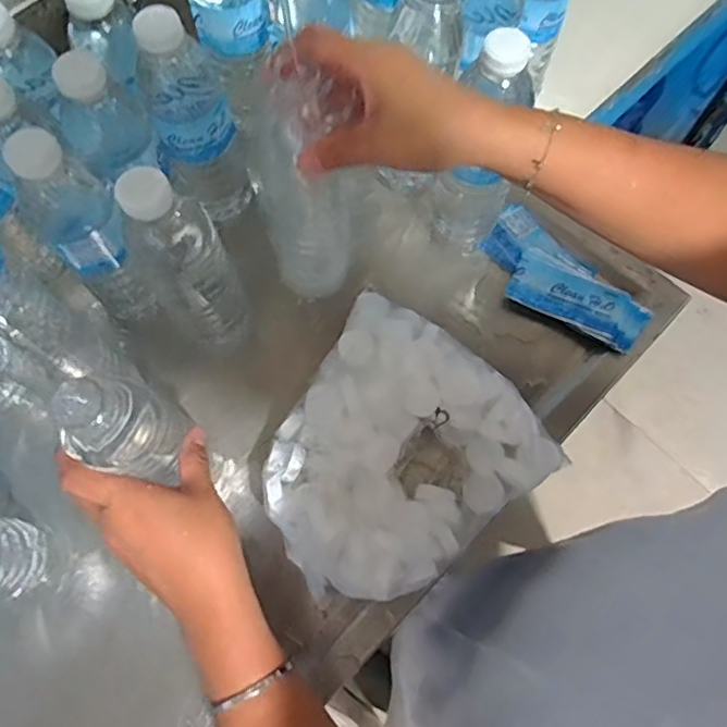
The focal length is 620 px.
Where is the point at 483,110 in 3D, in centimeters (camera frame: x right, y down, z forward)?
(6.8, -14.3, 34.9)

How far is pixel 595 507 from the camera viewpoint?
1338 millimetres

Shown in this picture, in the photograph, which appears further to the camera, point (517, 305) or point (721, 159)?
point (517, 305)

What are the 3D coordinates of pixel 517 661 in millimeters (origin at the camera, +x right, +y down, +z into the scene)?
(90, 174, 359)

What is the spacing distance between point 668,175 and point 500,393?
212 millimetres

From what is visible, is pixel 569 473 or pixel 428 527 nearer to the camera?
pixel 428 527

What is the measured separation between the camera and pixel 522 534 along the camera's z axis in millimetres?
1354

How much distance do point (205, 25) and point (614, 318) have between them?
0.426 meters

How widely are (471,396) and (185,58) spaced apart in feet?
1.088

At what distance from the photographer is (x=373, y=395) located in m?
0.484

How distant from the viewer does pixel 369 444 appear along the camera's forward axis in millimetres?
480

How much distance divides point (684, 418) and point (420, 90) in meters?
1.338

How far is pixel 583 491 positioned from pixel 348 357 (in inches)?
39.91

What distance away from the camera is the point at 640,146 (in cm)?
35.3

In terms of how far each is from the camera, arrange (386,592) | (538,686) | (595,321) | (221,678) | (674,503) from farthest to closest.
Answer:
(674,503) > (595,321) > (386,592) > (221,678) > (538,686)

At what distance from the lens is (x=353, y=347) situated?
1.677 feet

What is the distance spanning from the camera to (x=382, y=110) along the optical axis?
0.359 meters

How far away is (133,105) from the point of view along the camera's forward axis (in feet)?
1.455

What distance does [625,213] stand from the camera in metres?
0.364

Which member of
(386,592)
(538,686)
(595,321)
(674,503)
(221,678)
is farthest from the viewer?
(674,503)

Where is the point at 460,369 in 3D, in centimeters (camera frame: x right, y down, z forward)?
(8.0, 0.5, 50.8)

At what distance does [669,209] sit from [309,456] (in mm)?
306
